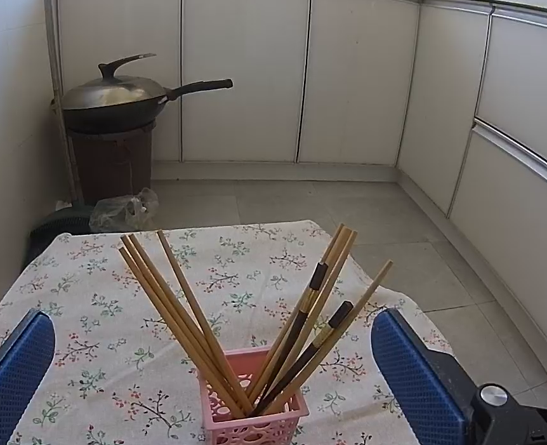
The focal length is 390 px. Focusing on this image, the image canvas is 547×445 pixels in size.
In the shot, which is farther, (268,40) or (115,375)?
(268,40)

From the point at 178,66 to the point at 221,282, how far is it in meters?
0.860

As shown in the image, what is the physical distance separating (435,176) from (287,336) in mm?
1069

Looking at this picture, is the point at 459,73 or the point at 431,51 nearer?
the point at 459,73

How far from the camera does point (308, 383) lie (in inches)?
16.19

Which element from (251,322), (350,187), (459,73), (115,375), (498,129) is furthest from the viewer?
(350,187)

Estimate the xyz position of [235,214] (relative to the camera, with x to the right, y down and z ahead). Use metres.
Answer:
(-0.120, -0.026, 1.222)

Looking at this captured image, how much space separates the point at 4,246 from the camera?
2.454 ft

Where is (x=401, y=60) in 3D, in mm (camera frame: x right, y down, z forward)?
(466, -556, 1244)

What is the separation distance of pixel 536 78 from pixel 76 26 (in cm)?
128.7

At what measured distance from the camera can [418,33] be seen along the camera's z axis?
1197 millimetres

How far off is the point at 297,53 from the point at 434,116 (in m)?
0.497

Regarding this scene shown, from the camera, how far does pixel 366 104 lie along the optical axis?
4.321 ft

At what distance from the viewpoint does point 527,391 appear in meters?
0.686

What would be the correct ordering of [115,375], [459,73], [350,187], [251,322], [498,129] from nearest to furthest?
1. [115,375]
2. [251,322]
3. [498,129]
4. [459,73]
5. [350,187]

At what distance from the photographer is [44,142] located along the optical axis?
97.7 centimetres

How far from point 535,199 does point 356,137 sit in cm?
73.4

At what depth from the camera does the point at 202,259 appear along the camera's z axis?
0.568 meters

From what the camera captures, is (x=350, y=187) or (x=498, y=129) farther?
(x=350, y=187)

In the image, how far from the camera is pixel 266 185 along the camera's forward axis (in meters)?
1.412

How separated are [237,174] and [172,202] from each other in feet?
0.894

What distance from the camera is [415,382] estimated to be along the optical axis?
92 millimetres

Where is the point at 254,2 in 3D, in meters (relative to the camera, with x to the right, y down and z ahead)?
(-0.039, -0.675, 1.074)
